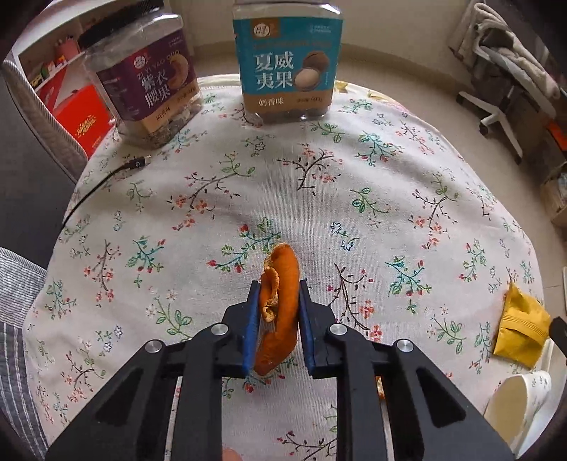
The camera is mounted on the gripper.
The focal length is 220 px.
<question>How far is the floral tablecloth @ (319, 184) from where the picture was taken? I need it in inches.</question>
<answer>~6.6 in.</answer>
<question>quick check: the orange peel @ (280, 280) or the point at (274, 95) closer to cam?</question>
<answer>The orange peel @ (280, 280).</answer>
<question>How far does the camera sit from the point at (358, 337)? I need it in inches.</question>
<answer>~2.8 in.</answer>
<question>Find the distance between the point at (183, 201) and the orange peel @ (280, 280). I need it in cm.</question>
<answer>~11.0 cm.</answer>
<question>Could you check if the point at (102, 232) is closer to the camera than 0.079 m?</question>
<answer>No.</answer>
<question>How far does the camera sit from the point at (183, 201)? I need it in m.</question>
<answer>~0.165 m.</answer>
